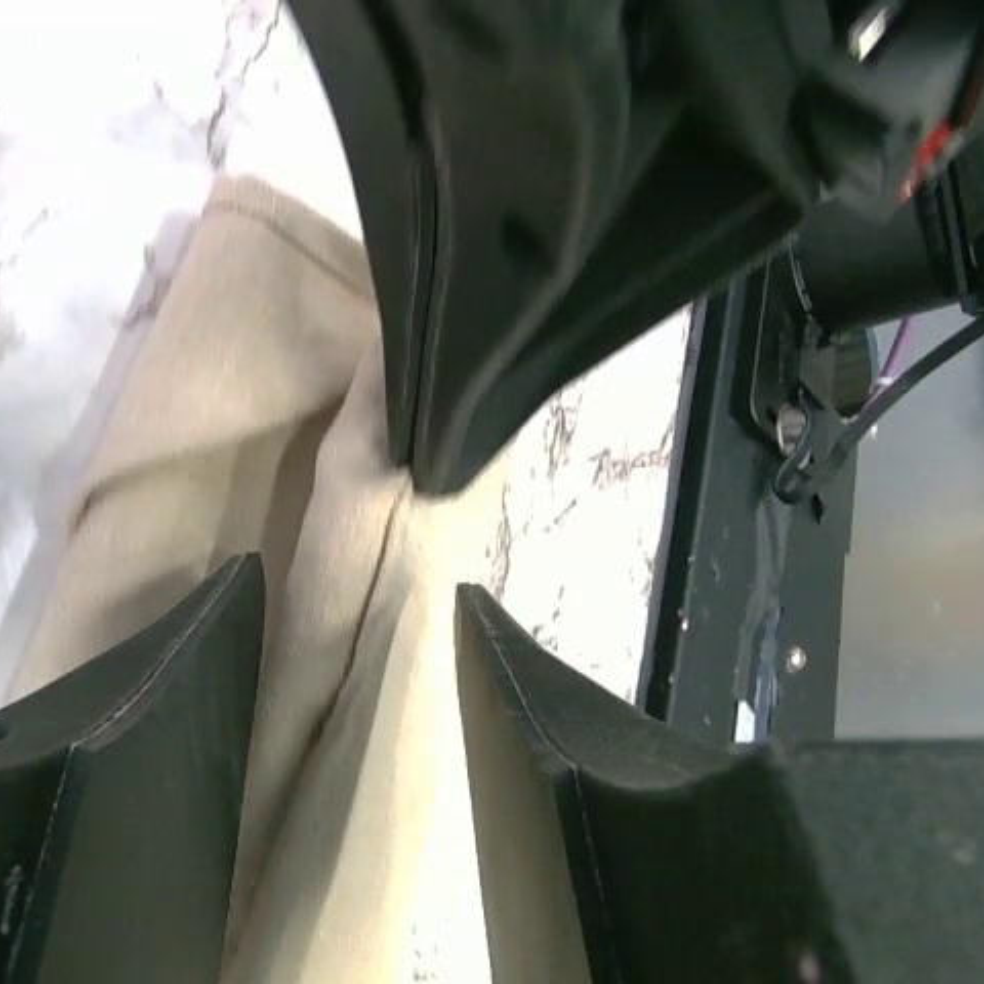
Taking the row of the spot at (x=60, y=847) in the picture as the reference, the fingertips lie above it.
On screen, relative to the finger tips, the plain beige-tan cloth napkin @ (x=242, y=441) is higher.
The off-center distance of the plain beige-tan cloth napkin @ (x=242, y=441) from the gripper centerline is 0.9 in to the left.
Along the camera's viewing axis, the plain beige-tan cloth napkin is 6.4 in out.
